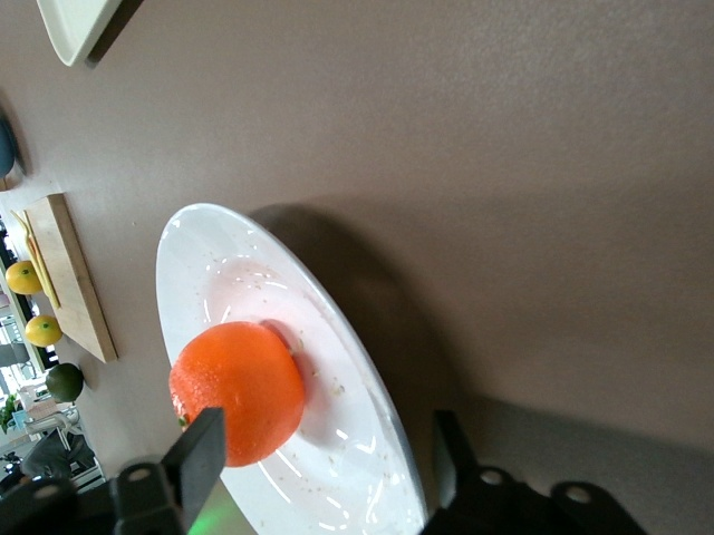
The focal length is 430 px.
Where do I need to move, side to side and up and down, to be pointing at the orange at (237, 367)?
Left: 49 mm; up: 6 mm
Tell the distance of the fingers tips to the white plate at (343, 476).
About 93 mm
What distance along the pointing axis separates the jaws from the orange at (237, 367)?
About 50 mm
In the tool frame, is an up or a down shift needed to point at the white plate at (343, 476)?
Down
